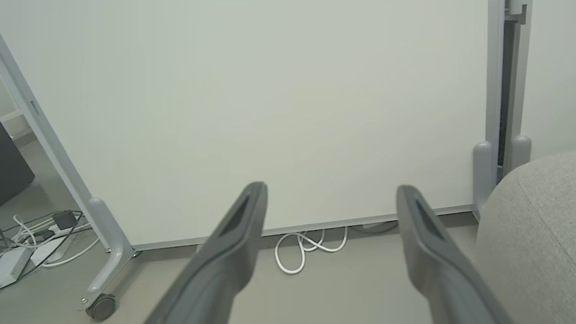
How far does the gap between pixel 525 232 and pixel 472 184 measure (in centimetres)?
42.3

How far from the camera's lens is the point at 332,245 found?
33.53 inches

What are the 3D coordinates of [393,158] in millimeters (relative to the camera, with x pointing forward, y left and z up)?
(708, -234, 8)

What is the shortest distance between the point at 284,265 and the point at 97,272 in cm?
60.6

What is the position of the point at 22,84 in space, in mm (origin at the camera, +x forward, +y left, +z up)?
(792, 583, 171)

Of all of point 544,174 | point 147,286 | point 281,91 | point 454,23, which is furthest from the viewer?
point 147,286

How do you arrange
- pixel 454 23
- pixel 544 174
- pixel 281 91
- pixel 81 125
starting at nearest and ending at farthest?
pixel 544 174
pixel 454 23
pixel 281 91
pixel 81 125

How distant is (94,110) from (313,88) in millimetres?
492

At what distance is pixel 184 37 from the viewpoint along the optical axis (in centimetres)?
67.5

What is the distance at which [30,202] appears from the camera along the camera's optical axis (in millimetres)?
1761

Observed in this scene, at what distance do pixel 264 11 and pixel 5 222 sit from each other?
5.442 ft

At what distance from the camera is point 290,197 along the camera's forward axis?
0.804 m

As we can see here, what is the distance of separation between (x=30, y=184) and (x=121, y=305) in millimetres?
1590

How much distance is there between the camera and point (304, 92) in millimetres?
678

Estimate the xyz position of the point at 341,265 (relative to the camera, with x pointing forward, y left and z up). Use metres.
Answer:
(0.782, -0.129, -0.253)

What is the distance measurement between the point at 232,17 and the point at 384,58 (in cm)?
29.5

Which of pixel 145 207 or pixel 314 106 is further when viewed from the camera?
pixel 145 207

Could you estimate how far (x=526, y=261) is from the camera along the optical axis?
299 mm

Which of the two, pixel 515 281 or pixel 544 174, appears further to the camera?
pixel 544 174

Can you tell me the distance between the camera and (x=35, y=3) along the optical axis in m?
0.700

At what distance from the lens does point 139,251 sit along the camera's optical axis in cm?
106.8

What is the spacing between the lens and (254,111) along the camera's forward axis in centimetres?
71.7

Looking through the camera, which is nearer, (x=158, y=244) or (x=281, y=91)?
(x=281, y=91)
